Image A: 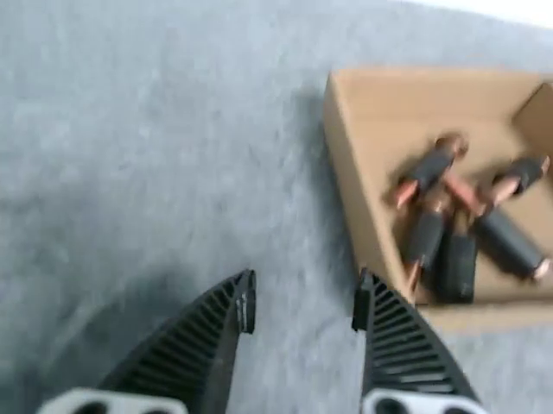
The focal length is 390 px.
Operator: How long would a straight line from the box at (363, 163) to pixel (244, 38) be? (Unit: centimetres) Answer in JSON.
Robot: {"value_cm": 18.1}
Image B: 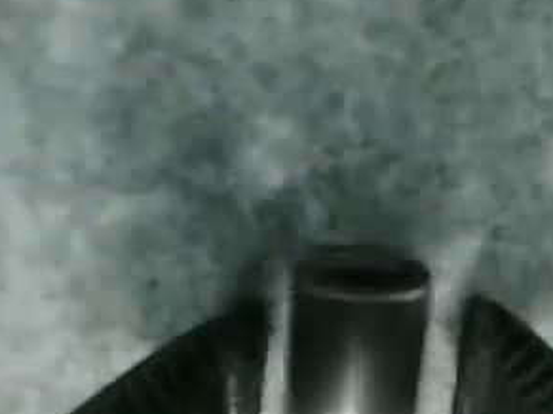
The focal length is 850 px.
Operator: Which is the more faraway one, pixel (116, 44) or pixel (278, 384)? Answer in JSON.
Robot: {"value": "pixel (278, 384)"}
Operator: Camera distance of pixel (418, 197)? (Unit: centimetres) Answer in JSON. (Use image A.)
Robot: {"value_cm": 22.2}
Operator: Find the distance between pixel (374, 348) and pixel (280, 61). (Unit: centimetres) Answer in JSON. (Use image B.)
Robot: {"value_cm": 4.5}
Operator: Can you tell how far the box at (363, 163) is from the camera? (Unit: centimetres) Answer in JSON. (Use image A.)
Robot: {"value_cm": 18.8}
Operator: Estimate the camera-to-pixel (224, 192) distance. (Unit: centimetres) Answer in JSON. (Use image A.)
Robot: {"value_cm": 21.8}
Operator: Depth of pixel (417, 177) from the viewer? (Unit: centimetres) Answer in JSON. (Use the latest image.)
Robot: {"value_cm": 13.6}
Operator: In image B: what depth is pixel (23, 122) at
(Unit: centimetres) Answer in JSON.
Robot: {"value_cm": 13.2}
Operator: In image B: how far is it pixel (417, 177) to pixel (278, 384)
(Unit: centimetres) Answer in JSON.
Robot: {"value_cm": 4.4}
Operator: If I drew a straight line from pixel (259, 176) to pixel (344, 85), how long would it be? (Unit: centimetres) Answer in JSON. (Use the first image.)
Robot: {"value_cm": 7.7}
